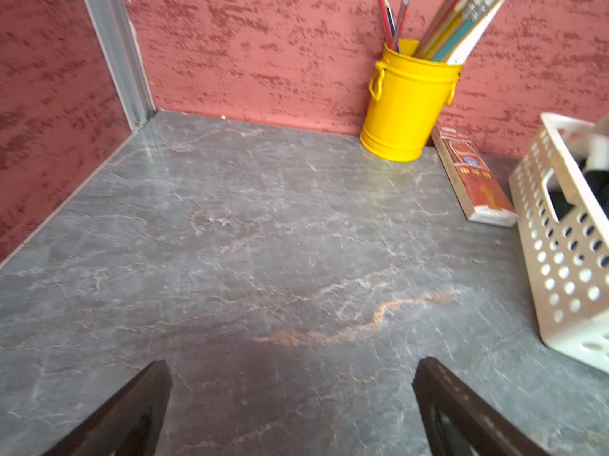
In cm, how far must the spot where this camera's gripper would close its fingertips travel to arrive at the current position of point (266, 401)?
8.6

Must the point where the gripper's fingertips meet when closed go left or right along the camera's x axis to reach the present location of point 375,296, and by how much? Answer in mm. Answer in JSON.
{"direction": "right", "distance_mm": 64}

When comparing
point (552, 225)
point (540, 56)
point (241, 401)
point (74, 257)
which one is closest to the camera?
point (241, 401)

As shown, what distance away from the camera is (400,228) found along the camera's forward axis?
0.279 metres

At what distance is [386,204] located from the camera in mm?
303

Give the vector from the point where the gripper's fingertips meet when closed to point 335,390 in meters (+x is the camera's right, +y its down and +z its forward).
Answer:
(0.024, 0.051, 0.074)

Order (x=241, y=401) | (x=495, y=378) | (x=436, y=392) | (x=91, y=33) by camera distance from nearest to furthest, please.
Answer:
(x=436, y=392), (x=241, y=401), (x=495, y=378), (x=91, y=33)

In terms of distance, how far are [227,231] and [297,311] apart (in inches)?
4.03

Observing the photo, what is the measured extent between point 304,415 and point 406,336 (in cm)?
9.3

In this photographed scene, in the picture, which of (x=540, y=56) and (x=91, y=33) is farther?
(x=540, y=56)

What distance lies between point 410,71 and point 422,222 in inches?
6.31

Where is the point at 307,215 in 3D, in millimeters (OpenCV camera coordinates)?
(3, -13, 276)

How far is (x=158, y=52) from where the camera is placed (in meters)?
0.366

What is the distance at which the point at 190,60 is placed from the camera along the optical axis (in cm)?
37.2

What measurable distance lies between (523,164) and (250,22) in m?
0.388

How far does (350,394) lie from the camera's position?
0.170 metres

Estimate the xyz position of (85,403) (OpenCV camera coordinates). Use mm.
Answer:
(-131, 99, 147)

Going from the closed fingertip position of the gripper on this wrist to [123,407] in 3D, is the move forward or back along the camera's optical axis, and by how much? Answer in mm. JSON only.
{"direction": "back", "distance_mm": 27}

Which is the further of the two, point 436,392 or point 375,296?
point 375,296

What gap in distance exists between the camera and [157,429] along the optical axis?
0.085m

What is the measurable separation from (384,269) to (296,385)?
0.402ft

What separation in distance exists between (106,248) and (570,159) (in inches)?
16.94

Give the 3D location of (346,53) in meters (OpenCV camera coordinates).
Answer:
(0.058, -0.229, 0.359)

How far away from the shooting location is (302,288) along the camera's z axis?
0.216m

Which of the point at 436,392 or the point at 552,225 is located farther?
the point at 552,225

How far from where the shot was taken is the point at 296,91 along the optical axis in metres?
0.396

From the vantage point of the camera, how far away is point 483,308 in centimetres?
22.6
